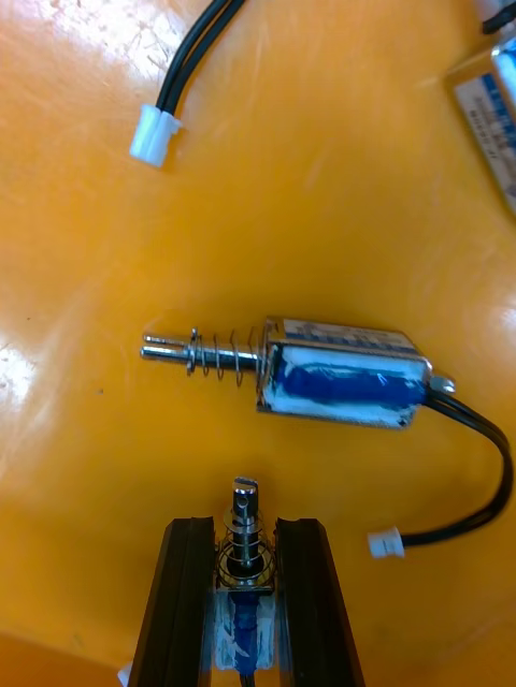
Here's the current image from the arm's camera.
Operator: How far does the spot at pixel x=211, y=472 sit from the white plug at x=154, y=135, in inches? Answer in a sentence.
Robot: In the real scene, the white plug at x=154, y=135 and the spot at pixel x=211, y=472 are separated by 3.0 inches, point to point.
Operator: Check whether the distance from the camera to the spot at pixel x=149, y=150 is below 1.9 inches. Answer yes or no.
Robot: No.
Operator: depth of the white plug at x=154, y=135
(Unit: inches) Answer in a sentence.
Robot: Looking through the camera, the white plug at x=154, y=135 is about 2.7 inches away.
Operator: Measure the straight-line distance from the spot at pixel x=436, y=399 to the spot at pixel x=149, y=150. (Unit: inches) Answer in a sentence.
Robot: In the real scene, the spot at pixel x=436, y=399 and the spot at pixel x=149, y=150 are separated by 2.6 inches, point to point.
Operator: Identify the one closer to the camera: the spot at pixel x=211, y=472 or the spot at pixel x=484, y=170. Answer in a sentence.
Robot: In the depth comparison of the spot at pixel x=211, y=472 and the spot at pixel x=484, y=170, the closer one is the spot at pixel x=484, y=170.
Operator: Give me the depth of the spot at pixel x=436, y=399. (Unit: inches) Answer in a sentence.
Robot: The camera depth at the spot at pixel x=436, y=399 is 3.1 inches.
